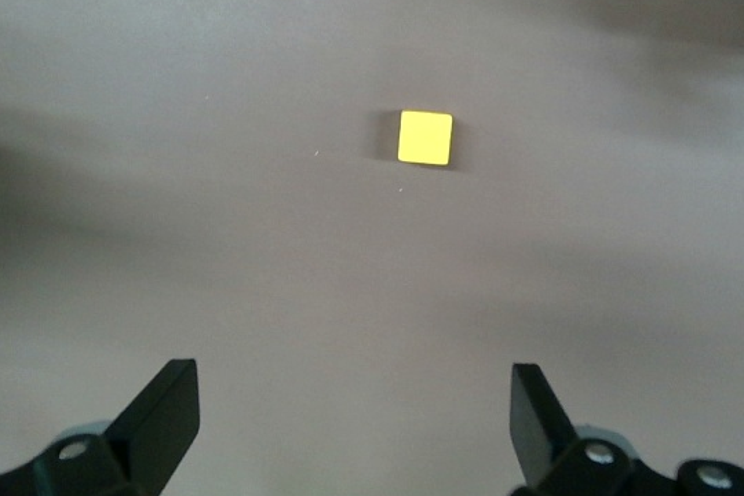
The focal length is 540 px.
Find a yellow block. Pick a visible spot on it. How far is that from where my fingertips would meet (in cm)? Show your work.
Where the fingertips would meet: pixel (359, 376), depth ≈ 16.4 cm
Yellow block: pixel (426, 137), depth ≈ 53.4 cm
Forward = object depth - fingertip depth = 53.4 - 16.4 = 37.0 cm
Right of the fingertips ≈ 4.2 cm
Down from the fingertips ≈ -10.5 cm
Straight-line distance = sqrt(forward^2 + right^2 + down^2) = sqrt(37.0^2 + 4.2^2 + (-10.5)^2) = 38.7 cm
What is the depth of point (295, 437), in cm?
63.9
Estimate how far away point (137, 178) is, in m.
0.589
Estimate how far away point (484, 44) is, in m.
0.556
